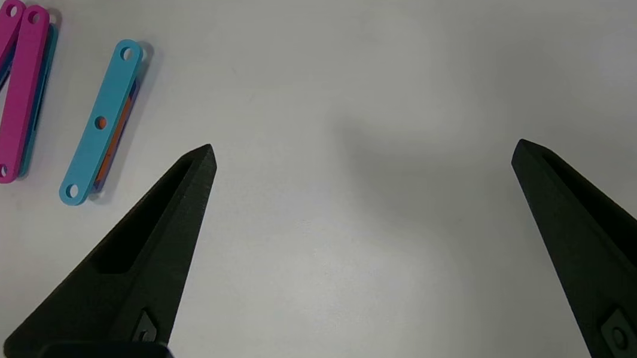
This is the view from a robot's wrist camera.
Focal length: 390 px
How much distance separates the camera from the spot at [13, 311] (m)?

0.289 m

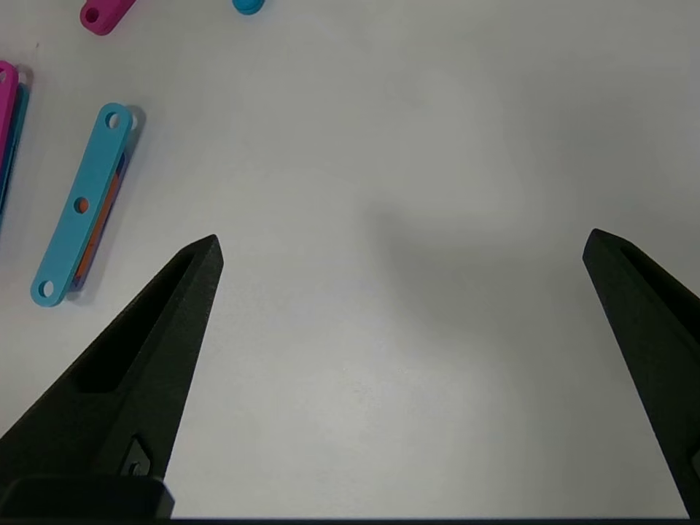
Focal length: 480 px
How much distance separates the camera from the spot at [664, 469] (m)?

0.204 m

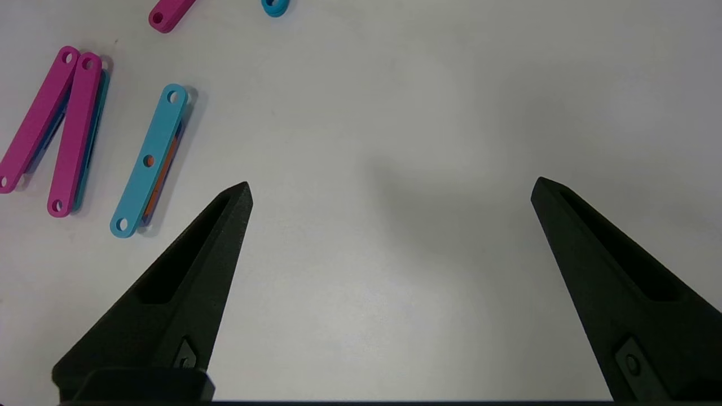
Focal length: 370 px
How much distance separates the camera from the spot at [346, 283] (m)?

0.243 m

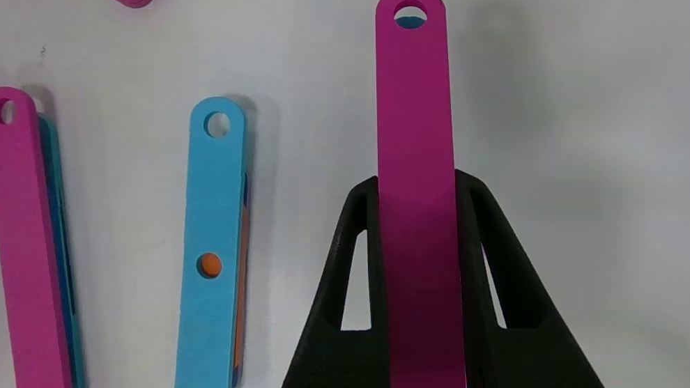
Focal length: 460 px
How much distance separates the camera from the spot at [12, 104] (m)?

0.185 m

